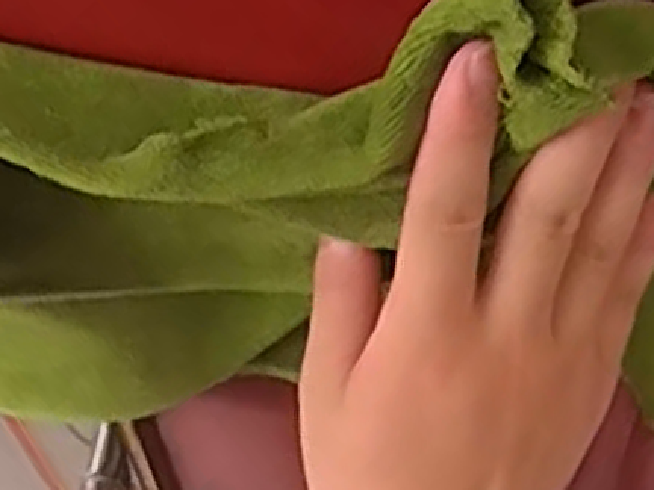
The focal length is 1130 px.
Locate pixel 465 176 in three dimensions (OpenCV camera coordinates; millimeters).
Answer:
(34, -17, 276)

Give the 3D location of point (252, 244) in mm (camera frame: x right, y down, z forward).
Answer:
(-22, 0, 336)

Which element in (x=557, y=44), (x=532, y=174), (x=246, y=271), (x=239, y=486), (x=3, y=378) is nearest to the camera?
(x=557, y=44)

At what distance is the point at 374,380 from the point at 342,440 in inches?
0.90

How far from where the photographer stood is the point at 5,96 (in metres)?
0.299

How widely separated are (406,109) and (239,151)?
1.71 inches

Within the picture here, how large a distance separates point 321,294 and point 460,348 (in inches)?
1.85

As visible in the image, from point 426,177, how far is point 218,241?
0.083m

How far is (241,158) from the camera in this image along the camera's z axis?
28.6 cm

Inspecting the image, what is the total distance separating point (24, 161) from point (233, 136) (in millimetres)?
55

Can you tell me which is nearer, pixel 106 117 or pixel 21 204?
pixel 106 117

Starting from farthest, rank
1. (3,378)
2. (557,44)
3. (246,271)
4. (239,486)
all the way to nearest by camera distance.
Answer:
(239,486) > (3,378) > (246,271) > (557,44)

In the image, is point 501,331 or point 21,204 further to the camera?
point 21,204

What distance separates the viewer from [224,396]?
494 millimetres

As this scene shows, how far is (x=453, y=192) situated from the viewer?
0.913ft

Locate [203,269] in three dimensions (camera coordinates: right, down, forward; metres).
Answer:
(-0.037, 0.008, 0.350)

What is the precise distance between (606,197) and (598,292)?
0.029 meters

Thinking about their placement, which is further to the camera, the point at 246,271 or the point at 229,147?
the point at 246,271

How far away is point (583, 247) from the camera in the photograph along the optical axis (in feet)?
0.961

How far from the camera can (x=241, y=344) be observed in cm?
38.0

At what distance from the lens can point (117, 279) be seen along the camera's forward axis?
0.372 m

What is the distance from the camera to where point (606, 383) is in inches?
12.77

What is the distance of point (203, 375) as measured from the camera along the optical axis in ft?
1.317
